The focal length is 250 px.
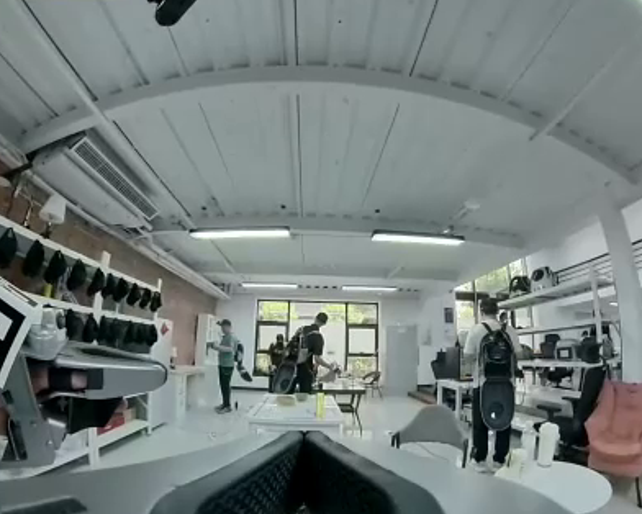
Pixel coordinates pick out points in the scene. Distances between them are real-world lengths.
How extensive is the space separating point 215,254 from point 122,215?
7.002ft

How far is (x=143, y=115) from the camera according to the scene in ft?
5.46

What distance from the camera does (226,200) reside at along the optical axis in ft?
9.70

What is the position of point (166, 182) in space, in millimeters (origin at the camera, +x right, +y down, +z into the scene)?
(-1691, -894, 2518)

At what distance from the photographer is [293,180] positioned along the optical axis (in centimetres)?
263.2

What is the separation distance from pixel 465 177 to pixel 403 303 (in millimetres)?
3607

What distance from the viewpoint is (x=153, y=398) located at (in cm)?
246.3

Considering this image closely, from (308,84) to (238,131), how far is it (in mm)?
829

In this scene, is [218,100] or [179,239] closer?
[218,100]

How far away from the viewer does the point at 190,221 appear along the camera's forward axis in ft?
10.38

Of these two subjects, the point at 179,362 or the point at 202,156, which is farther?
the point at 179,362

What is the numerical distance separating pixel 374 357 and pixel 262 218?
3754 mm

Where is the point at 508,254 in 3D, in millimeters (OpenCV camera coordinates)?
(3070, -160, 3644)

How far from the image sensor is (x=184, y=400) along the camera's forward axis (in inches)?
130.47

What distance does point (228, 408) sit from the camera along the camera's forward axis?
363.4 cm

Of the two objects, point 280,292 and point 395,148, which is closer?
point 395,148

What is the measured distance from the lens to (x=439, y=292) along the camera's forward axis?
575.4cm
